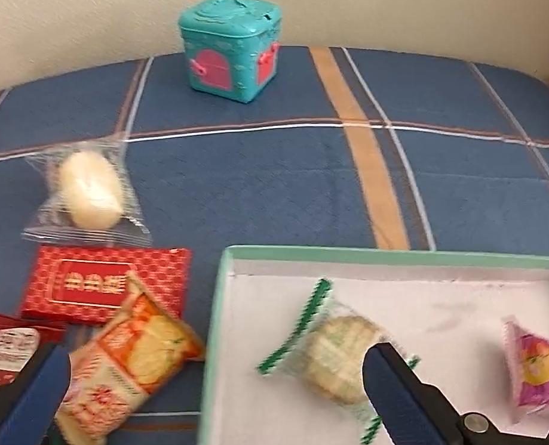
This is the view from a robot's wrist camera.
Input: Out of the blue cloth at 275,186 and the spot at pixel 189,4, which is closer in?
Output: blue cloth at 275,186
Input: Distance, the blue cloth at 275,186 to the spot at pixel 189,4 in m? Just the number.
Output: 0.282
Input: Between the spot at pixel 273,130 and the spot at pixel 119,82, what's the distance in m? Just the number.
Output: 0.187
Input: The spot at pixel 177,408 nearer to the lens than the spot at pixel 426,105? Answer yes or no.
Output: yes
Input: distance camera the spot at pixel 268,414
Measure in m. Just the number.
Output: 0.183
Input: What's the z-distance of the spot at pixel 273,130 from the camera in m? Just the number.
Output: 0.313
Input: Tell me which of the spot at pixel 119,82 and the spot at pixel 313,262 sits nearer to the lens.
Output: spot at pixel 313,262
